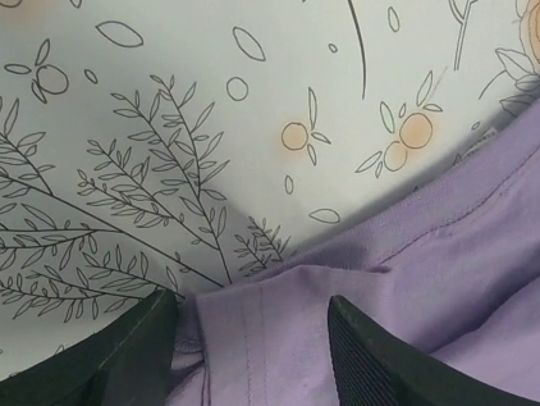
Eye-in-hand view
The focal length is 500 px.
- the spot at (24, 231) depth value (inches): 5
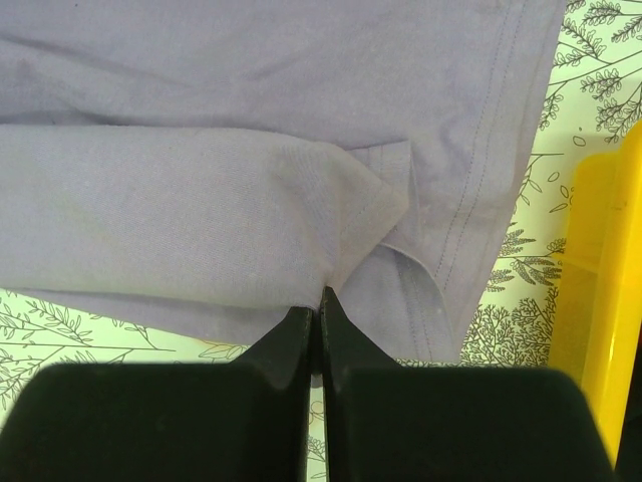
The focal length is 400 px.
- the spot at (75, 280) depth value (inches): 8
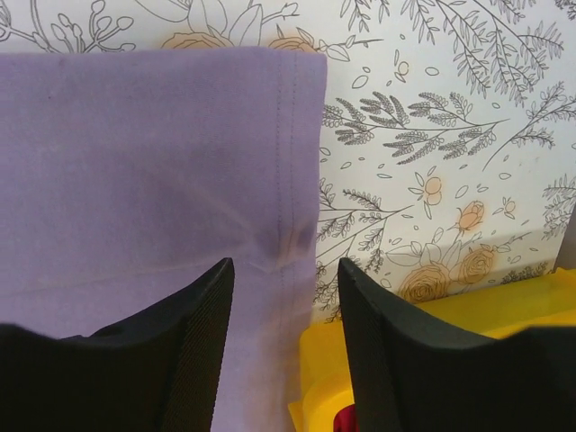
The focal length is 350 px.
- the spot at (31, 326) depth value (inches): 7
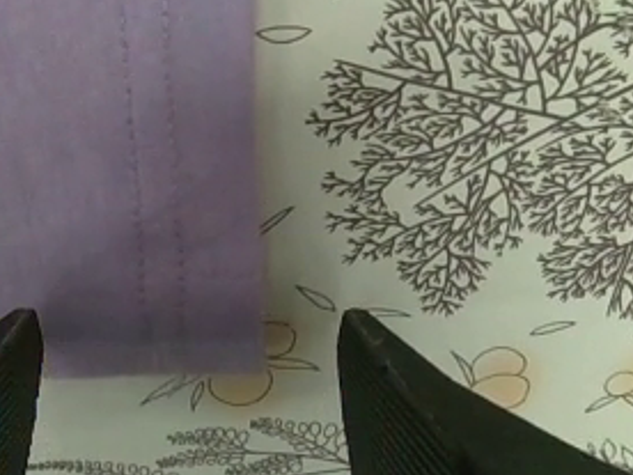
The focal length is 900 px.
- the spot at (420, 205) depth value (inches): 6
